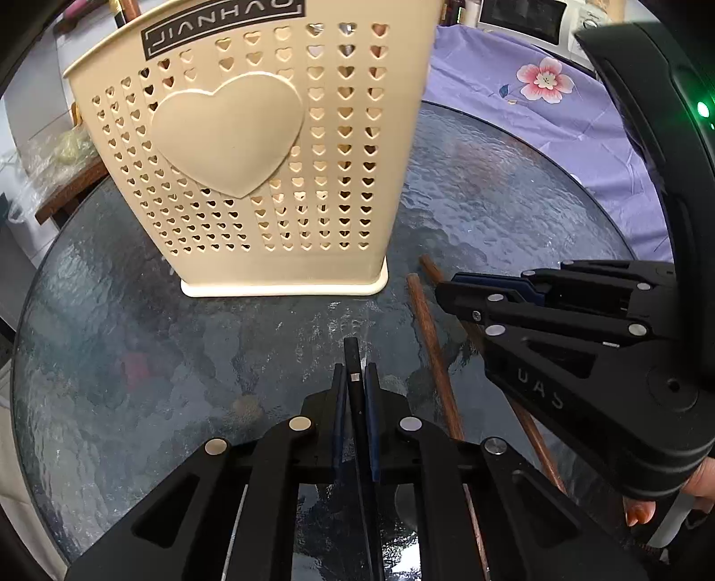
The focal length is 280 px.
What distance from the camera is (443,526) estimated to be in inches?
1.56

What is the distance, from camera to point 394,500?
3.87 inches

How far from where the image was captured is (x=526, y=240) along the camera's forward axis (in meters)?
0.197

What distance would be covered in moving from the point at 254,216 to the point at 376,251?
0.060 metres

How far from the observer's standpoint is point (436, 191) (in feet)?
0.738

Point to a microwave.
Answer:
(523, 17)

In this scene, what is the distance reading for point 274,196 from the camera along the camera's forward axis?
0.100 meters

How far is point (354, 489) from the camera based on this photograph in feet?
0.334

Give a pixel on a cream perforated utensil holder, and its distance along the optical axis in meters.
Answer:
(259, 170), 0.087 meters

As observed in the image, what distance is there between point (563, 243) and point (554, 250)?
0.080ft

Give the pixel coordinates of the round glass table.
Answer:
(133, 349)

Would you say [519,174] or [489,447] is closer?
[489,447]

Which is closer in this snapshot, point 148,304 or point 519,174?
point 148,304

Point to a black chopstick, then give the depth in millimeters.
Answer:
[352,357], 132 millimeters

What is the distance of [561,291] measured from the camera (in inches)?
4.06

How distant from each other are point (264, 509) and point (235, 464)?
0.024 m

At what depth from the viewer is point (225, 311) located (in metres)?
0.150

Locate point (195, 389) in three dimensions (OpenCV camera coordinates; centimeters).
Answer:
(-8.6, 4.8, 12.3)

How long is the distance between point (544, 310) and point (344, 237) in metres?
0.089

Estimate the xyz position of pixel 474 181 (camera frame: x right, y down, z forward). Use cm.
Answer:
(12.0, -12.2, 24.3)
